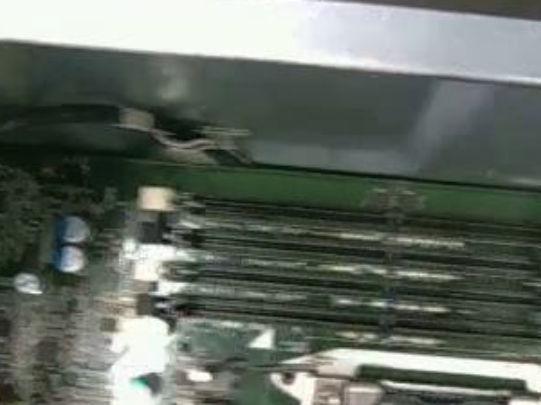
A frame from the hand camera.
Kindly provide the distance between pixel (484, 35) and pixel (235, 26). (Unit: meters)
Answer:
Approximately 0.025 m
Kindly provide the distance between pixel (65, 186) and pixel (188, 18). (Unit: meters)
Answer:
Approximately 0.169 m
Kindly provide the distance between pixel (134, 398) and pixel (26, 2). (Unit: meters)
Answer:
Approximately 0.163 m
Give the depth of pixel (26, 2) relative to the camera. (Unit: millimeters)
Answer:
Approximately 77 mm
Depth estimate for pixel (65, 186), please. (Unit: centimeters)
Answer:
Approximately 23.4 cm
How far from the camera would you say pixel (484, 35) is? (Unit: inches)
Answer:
Approximately 2.8 in
